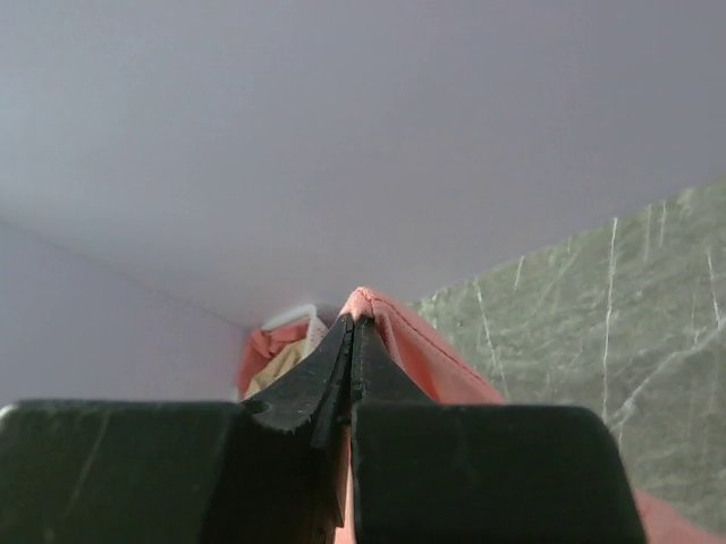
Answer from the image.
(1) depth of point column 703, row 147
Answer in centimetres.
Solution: 53.8
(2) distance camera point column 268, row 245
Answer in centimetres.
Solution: 80.0
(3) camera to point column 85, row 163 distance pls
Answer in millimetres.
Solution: 675
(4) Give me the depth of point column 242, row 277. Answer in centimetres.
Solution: 89.9
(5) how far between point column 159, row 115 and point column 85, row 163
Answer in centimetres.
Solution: 18.5
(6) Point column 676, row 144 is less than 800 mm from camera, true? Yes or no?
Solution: yes
